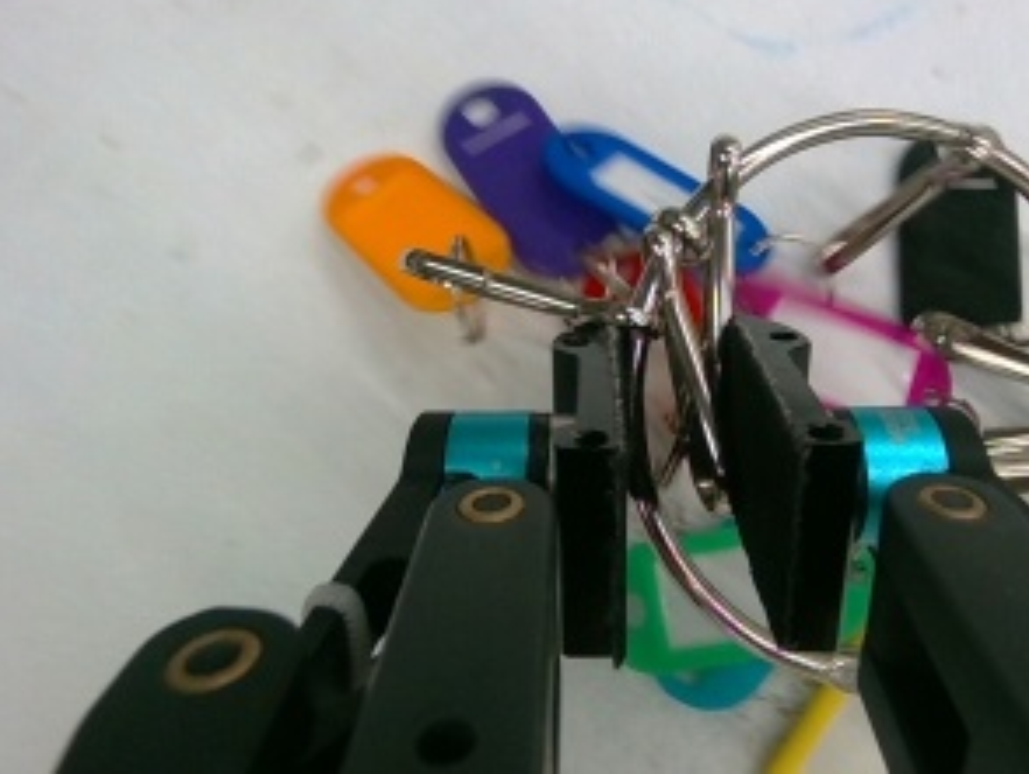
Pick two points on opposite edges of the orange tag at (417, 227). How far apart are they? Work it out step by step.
Real span ≈ 2.3 cm
Edges: (373, 272), (455, 190)
Span in the image = √((455 − 373)² + (272 − 190)²) = 116 px
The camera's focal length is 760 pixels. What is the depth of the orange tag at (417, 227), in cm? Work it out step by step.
Depth = focal length × real span ÷ span in the image = 760 × 2.3 ÷ 116 = 15.1 cm
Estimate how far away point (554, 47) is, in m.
0.161
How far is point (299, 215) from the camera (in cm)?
15.4
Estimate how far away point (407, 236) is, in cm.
14.8
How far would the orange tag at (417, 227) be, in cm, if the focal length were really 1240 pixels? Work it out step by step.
Depth = focal length × real span ÷ span in the image = 1240 × 2.3 ÷ 116 = 24.6 cm
